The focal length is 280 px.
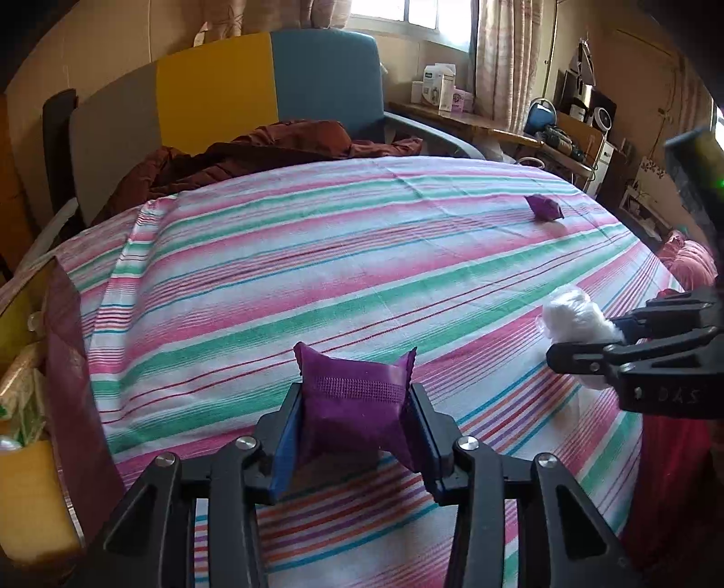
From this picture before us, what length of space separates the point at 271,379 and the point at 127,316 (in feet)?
0.490

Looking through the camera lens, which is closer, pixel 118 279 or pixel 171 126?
pixel 118 279

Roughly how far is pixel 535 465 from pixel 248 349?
0.497 feet

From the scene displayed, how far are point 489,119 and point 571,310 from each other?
149.4 centimetres

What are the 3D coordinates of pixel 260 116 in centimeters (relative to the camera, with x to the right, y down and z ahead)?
(-28.8, -60.8, 65.0)

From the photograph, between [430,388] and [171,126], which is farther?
[171,126]

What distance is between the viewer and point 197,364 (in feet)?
0.472

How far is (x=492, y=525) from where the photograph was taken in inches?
1.70

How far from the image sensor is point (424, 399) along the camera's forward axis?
0.101 metres

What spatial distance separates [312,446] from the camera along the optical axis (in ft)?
0.324

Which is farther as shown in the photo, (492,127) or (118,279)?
(492,127)

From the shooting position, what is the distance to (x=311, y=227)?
0.804 feet

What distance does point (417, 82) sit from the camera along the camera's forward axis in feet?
3.063

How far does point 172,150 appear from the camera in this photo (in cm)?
40.4

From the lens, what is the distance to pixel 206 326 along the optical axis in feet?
0.536

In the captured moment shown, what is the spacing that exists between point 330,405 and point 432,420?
0.038 meters

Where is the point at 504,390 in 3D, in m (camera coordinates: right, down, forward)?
(0.087, 0.043, 0.142)

